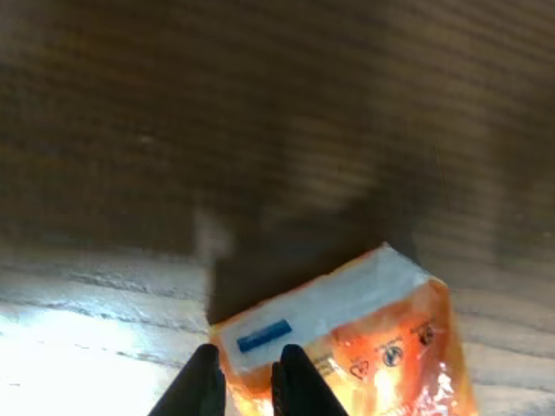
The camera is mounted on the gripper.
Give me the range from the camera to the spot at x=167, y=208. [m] Estimated at 0.112 m.
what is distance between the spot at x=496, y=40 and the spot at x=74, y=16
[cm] 10.4 cm or so.
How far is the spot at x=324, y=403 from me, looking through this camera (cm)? Approximately 7.2 cm.
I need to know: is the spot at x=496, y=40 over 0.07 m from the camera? Yes
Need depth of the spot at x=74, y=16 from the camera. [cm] Around 9.4 cm.
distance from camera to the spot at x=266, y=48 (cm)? Close to 11.0 cm.
